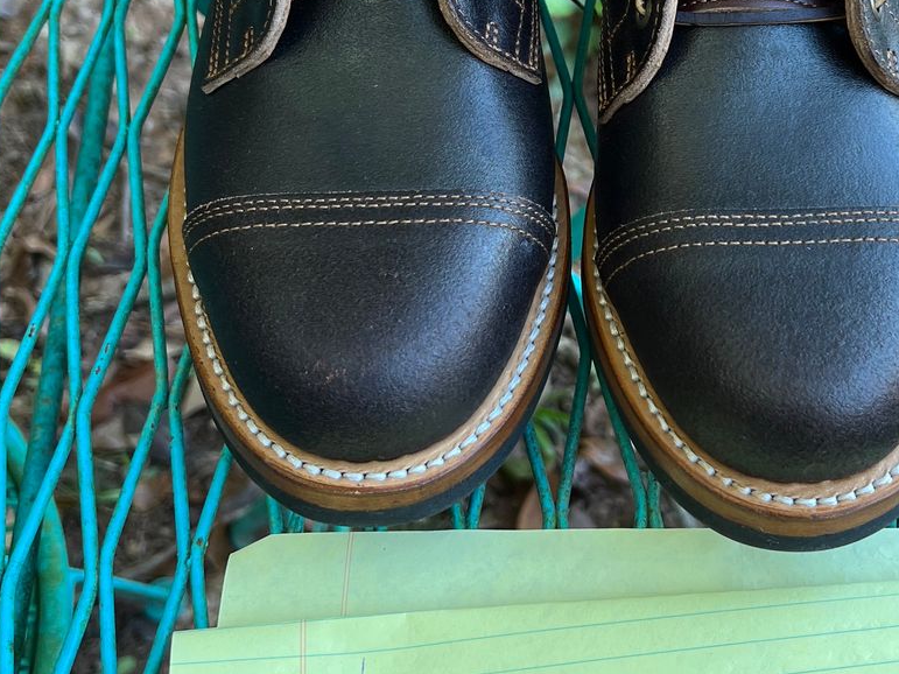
**I'd like to know the width of the leather outsole near (386, 475). Report lengths in cm. Return JSON.**
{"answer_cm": 10.9}

**How far back from the lens is the leather outsole near (386, 475) in cm? Return JSON.**
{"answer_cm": 35.0}

